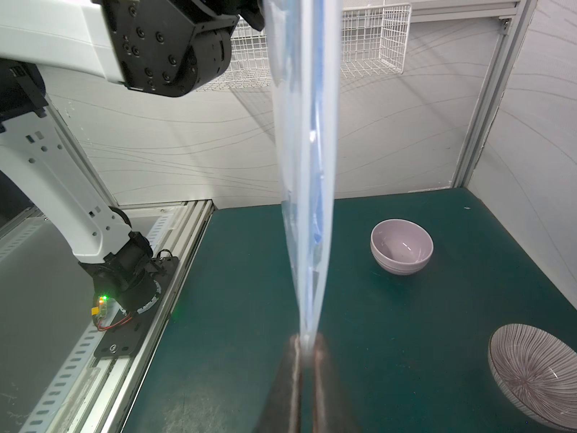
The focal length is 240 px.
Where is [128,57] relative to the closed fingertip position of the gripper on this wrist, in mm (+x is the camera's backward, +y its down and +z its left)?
(-85, -156, 122)

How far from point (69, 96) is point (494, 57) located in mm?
968

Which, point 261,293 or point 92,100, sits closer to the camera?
point 261,293

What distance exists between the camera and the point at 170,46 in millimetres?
163

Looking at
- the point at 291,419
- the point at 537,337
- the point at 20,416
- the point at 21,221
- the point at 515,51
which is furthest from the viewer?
the point at 21,221

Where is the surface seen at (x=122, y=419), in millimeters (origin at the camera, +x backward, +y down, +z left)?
(-368, 270, 236)

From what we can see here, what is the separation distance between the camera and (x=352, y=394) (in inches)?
13.85

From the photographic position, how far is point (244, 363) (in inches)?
15.74

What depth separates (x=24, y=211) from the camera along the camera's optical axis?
0.786 metres

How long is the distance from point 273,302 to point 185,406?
0.191 meters

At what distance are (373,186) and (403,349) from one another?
1.393 feet

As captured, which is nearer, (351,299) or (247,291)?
(351,299)

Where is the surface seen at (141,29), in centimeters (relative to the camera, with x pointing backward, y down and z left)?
(-16.7, -11.7, 9.8)

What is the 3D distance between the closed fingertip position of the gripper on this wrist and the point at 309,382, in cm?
32.0

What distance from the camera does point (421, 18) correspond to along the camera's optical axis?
18.15 inches

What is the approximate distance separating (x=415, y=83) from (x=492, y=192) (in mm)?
329

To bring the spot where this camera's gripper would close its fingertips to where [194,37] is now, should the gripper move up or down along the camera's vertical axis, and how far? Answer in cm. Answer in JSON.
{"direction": "up", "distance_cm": 15.3}

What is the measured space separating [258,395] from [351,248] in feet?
1.051

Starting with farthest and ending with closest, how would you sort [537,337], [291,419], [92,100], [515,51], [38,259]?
[38,259] → [92,100] → [515,51] → [537,337] → [291,419]

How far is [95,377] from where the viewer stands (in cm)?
40.5

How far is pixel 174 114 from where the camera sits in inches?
23.52

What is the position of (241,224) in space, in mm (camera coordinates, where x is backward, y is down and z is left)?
(-653, 20, 120)

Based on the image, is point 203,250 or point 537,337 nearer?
point 537,337

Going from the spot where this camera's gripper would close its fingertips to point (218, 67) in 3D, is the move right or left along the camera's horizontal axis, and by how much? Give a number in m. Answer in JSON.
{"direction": "left", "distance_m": 0.056}

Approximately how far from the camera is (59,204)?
0.319 m

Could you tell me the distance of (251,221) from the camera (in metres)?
0.663

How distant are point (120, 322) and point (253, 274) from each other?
0.800ft
